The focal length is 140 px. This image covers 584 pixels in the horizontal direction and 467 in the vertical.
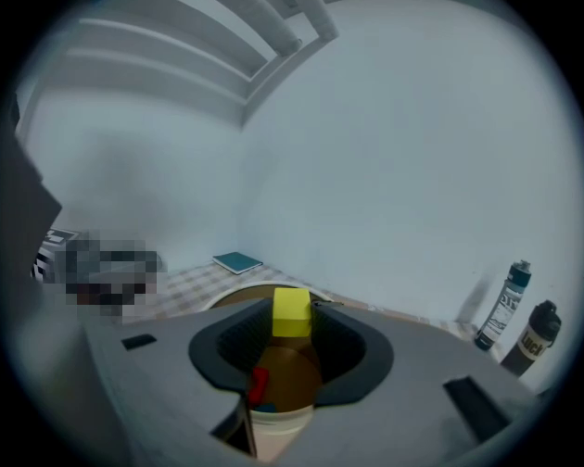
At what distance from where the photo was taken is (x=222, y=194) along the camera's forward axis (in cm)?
65.0

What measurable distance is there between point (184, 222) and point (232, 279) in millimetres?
330

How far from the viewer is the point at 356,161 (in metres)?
0.39

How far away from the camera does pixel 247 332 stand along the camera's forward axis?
2.76 inches

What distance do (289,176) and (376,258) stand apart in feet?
1.41

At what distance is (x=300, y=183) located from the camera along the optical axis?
0.50 m

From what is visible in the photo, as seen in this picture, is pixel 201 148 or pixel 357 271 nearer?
pixel 357 271

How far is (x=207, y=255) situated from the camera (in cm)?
63.9

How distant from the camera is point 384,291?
1.299 feet

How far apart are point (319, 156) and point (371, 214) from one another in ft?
0.87

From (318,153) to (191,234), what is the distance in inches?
25.08

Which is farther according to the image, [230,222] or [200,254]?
[230,222]

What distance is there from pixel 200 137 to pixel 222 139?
0.378ft

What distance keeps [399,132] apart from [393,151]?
70mm

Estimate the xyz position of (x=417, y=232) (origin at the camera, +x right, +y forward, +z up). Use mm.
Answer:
(365, 325, 2)

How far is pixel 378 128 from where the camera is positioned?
0.33 meters

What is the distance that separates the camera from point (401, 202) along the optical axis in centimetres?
33.7

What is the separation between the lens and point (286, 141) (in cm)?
50.0

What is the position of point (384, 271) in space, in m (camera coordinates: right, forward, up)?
(0.294, 0.391, -0.124)

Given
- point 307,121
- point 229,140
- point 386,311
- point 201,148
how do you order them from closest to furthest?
point 386,311
point 307,121
point 201,148
point 229,140

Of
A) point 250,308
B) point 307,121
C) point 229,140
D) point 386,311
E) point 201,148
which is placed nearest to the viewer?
point 250,308

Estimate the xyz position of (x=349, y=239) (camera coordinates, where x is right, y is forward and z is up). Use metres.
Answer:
(0.187, 0.439, -0.020)

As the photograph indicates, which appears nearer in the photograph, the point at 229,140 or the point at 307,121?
the point at 307,121
